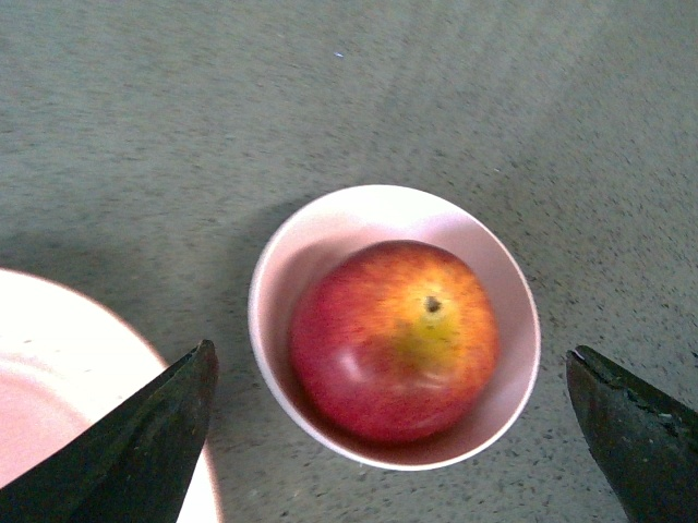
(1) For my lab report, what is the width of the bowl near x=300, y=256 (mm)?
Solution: 115 millimetres
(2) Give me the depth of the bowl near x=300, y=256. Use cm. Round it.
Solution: 19 centimetres
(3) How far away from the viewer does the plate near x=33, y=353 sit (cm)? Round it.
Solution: 17 centimetres
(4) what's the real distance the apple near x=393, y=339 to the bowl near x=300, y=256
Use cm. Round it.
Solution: 7 centimetres
